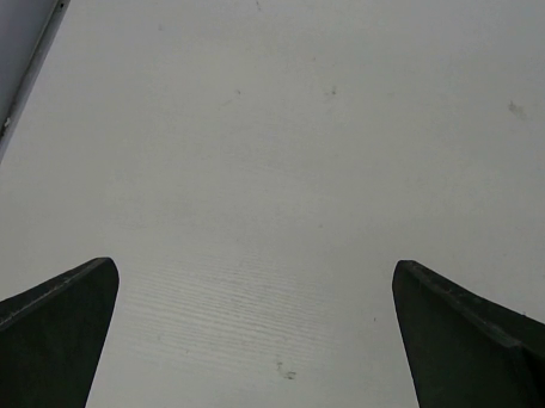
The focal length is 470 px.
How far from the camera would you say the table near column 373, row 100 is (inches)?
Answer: approx. 18.3 inches
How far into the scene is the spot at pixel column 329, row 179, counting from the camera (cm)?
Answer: approx. 42.5 centimeters
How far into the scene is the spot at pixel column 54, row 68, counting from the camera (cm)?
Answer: approx. 45.7 centimeters
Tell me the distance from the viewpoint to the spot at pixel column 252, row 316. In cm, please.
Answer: approx. 38.0 centimeters
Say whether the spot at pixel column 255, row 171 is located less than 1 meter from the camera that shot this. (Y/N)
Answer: Y
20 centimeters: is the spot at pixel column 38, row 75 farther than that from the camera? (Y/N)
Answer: Y
